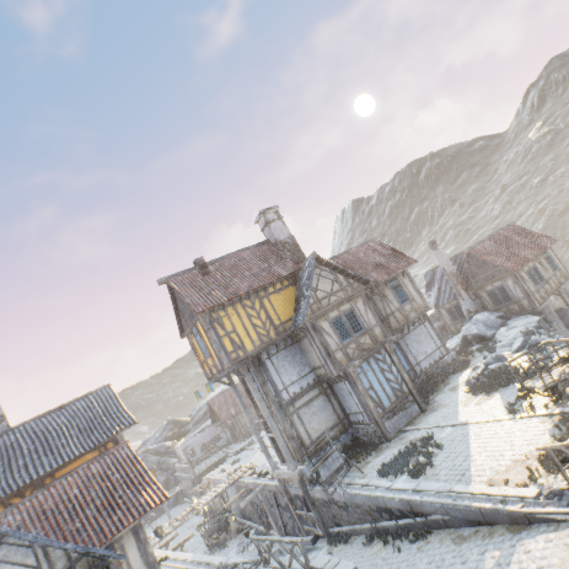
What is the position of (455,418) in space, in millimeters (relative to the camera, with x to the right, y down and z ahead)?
(7594, 5868, 17295)

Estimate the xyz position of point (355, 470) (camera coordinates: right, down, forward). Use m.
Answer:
(3.38, 8.45, 18.72)

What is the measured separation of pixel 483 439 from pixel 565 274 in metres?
22.3

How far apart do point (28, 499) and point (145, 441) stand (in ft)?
177

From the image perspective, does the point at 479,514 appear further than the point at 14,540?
No

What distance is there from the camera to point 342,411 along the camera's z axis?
22001 mm

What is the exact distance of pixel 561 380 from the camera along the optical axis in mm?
12535

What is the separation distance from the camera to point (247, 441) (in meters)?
45.9

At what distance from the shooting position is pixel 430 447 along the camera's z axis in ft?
52.6

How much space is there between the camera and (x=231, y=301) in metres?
21.2

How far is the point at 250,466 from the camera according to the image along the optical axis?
31493 mm

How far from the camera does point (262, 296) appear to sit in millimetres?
21968

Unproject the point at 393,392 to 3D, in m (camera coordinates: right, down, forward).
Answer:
(5.84, 5.63, 20.83)

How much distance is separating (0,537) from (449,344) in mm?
27861

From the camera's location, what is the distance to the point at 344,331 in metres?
20.9

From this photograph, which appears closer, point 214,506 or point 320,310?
point 320,310

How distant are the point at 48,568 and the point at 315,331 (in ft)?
41.4

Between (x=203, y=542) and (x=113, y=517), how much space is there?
19.5 m

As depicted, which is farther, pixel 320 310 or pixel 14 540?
pixel 320 310

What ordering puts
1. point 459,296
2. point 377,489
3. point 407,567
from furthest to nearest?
1. point 459,296
2. point 377,489
3. point 407,567

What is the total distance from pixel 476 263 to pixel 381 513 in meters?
20.0

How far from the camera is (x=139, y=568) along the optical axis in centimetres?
1753

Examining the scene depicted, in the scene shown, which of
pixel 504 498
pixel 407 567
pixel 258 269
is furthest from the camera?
pixel 258 269
